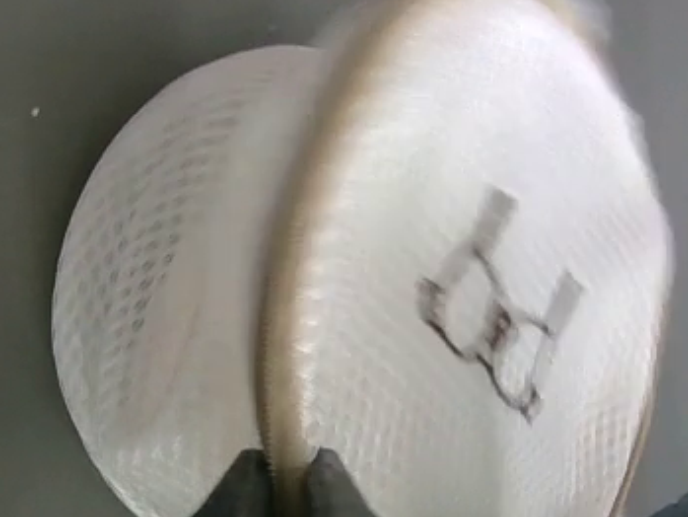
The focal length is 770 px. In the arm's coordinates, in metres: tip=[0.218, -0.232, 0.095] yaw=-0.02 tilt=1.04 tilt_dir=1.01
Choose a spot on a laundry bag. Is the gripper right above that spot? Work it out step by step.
Laundry bag: pixel (470, 348)
Spot straight below the gripper: (218, 454)
Error right in the picture: about 0.054 m
Error up in the picture: about 0.022 m
Picture right, in the arm's axes = (cos(yaw), sin(yaw)) = (cos(-0.02), sin(-0.02)) = (1.000, -0.020)
Picture up, in the arm's axes = (-sin(yaw), cos(yaw)) = (0.020, 1.000)
Move = error right * picture right + error up * picture up = 0.054 * (1.000, -0.020) + 0.022 * (0.020, 1.000) = (0.054, 0.021) m
Target = tip + move = (0.218, -0.232) + (0.054, 0.021) = (0.272, -0.211) m
Distance to move = sqrt(0.054^2 + 0.021^2) = 0.058 m
Lined up (within 0.02 m)? 0.058 >= 0.02, so no
